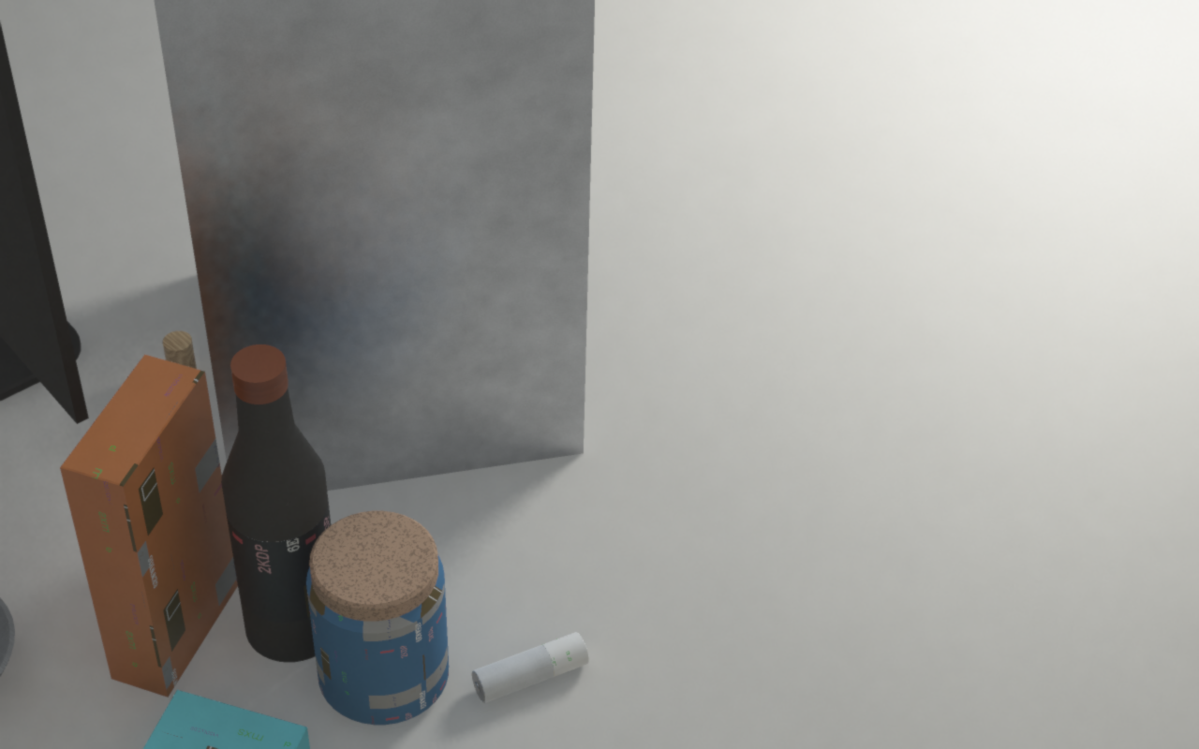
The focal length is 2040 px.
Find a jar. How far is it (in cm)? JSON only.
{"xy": [378, 617], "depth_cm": 115.7}
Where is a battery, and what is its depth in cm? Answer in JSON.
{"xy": [530, 667], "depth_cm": 124.1}
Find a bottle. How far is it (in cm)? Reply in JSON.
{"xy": [273, 507], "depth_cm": 116.4}
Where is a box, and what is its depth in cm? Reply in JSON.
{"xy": [153, 522], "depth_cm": 115.5}
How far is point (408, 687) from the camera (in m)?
1.21
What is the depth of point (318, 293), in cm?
123.9
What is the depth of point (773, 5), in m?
1.77
